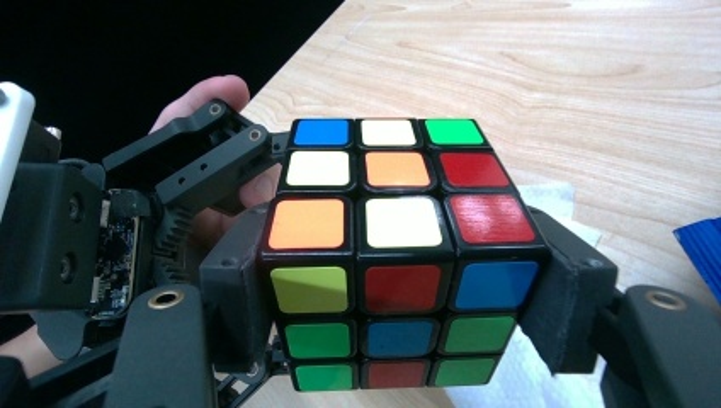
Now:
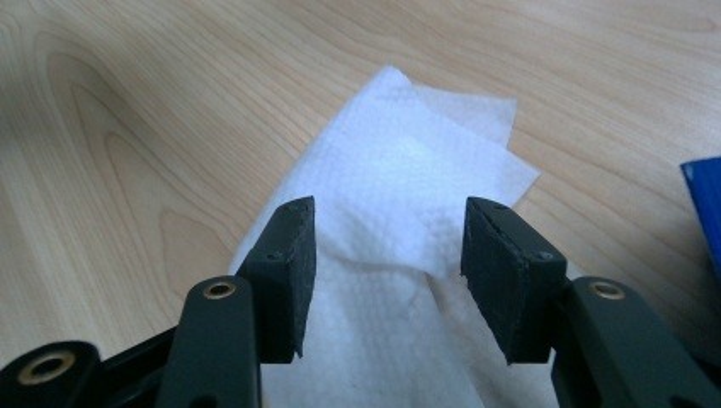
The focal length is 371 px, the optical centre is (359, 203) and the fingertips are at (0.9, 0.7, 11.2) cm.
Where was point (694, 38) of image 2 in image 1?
[709, 92]
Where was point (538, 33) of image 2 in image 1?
[577, 120]
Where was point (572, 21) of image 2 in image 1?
[603, 103]
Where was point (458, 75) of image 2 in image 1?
[524, 170]
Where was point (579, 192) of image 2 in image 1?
[635, 242]
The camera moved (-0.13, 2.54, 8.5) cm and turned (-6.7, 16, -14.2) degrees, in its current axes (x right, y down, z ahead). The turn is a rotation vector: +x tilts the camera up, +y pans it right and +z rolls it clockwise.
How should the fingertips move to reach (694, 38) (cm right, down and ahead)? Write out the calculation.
In image 1: (709, 92)
Lens distortion: small
With the camera's turn undone = (709, 92) rotated by (6.7, -16, 14.2) degrees = (574, 134)
Disparity in x = 574 - 694 = -120 px
Pixels from centre = 574 - 359 = 215 px
Depth = (focal length * move right - pixels from centre * move ahead) / disparity = (371 * (-0.13) - 215 * 8.5) / (-120) = (-48.23 - 1827.5) / (-120) = -1875.73 / (-120) = 15.6 cm
Right of the camera: about 14.2 cm
Down from the camera: about -7.1 cm
From the fingertips = (right, down, depth) - fingertips = (14.2, -7.1, 15.6) - (0.9, 0.7, 11.2) = (13.3, -7.8, 4.4) cm
Is that point where the fingertips would close? no
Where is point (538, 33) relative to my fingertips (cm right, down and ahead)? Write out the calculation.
In image 1: (577, 120)
Lens distortion: small
With the camera's turn undone = (577, 120) rotated by (6.7, -16, 14.2) degrees = (475, 125)
Disparity in y = 125 - 33 = 92 px
Pixels from centre = 125 - 203 = -78 px
Depth = (focal length * move down - pixels from centre * move ahead) / disparity = (371 * 2.54 - (-78) * 8.5) / 92 = (942.34 - (-663)) / 92 = 1605.34 / 92 = 17.4 cm
Right of the camera: about 8.5 cm
Down from the camera: about -8.1 cm
From the fingertips = (right, down, depth) - fingertips = (8.5, -8.1, 17.4) - (0.9, 0.7, 11.2) = (7.6, -8.8, 6.2) cm
Is that point where the fingertips would close? no
